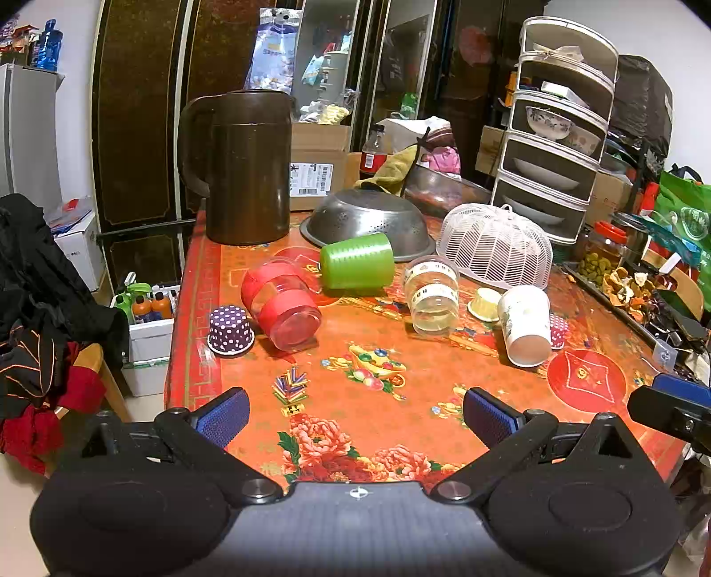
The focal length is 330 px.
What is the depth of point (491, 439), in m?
0.11
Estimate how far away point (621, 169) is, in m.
0.73
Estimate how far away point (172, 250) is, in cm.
106.4
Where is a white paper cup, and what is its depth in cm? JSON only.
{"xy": [525, 325], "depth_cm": 32.6}
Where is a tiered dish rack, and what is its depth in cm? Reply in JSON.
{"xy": [556, 129], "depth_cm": 49.5}
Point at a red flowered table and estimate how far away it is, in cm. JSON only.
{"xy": [356, 400], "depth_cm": 28.7}
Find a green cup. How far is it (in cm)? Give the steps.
Position in the image: (357, 267)
Edges: (320, 266), (393, 258)
Size in the image = √((393 - 320)² + (266 - 258)²) = 73 px
Physical size ≈ 8.9 cm
Distance from the camera = focal length · physical size / size in the image = 330 · 8.9 / 73 = 40.2 cm
